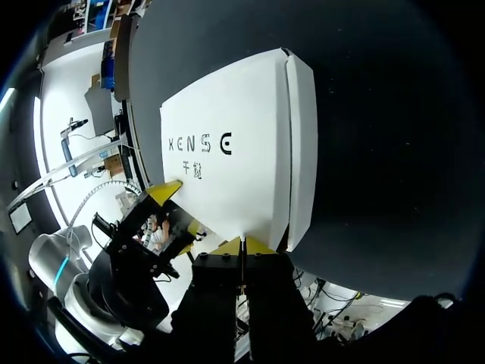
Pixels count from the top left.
Let me know the depth of pixel <242, 120>.
3.2 in

Let me know the depth of the box seen at <235, 151>.
3.6 in

Let me know the depth of pixel <262, 125>.
3.0 in

Let me know the depth of pixel <308, 248>.
5.8 in

Let me know the depth of pixel <262, 74>.
2.6 in

